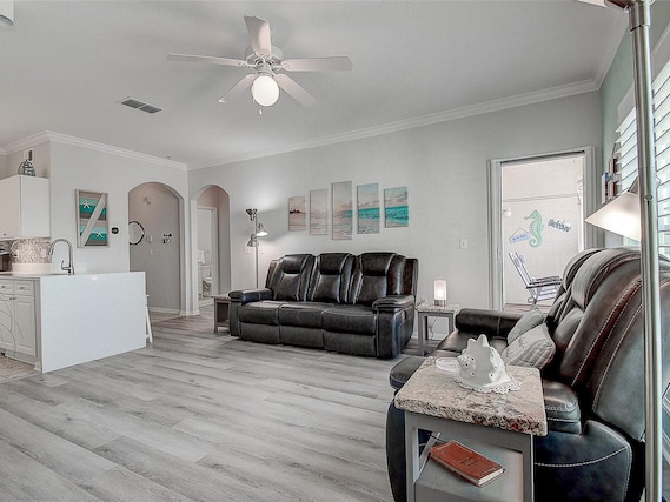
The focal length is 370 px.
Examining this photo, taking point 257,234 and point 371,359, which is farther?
point 257,234

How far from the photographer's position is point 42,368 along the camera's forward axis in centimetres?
352

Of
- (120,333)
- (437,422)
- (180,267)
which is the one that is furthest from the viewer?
(180,267)

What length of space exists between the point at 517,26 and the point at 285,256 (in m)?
3.65

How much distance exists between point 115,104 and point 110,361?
2726mm

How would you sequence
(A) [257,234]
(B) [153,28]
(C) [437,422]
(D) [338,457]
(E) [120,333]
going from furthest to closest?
1. (A) [257,234]
2. (E) [120,333]
3. (B) [153,28]
4. (D) [338,457]
5. (C) [437,422]

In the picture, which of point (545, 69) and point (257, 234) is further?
point (257, 234)

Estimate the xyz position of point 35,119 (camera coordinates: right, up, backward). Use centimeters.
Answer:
(-349, 154, -428)

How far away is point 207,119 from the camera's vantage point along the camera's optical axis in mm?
4389

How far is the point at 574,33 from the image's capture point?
279 centimetres

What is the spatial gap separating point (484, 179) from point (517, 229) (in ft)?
13.2

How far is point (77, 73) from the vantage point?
3.20 m

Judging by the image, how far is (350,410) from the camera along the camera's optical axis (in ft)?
8.46

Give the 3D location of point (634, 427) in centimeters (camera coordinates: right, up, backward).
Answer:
(96, -57, -121)

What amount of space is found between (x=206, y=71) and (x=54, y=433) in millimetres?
2918

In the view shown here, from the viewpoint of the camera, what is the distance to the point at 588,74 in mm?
3453

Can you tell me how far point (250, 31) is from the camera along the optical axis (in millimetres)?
2212

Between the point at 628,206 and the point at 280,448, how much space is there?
2.00 meters

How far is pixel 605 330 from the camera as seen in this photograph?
1314mm

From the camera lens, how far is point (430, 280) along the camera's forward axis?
4.49 metres

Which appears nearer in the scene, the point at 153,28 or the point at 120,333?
the point at 153,28

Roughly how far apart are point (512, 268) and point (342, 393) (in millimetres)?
5749

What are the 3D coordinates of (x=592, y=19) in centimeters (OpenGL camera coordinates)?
(180, 162, -262)
